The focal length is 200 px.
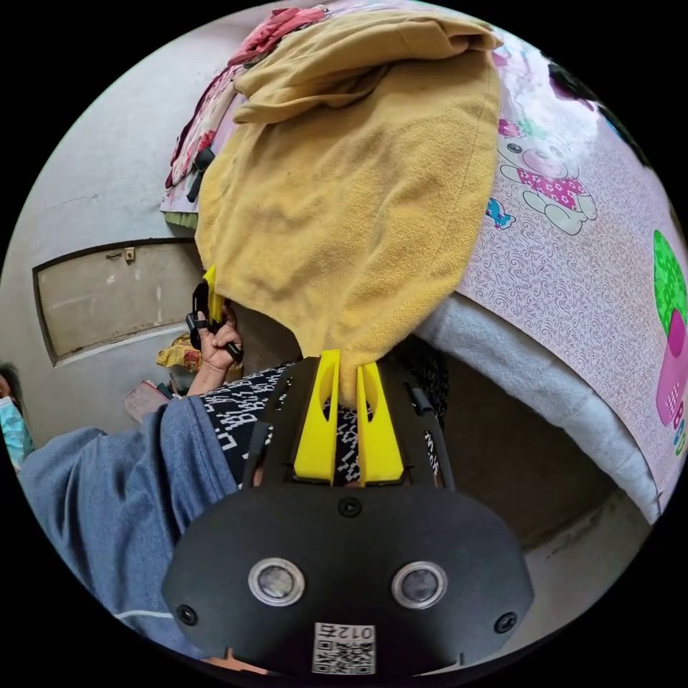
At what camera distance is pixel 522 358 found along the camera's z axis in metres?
0.176

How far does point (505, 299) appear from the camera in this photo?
172mm

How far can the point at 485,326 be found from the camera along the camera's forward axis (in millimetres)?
195

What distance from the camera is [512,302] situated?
16.8cm

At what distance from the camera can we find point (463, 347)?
0.223 metres

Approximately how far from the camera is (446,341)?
23.4cm

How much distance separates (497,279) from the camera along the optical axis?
174 millimetres
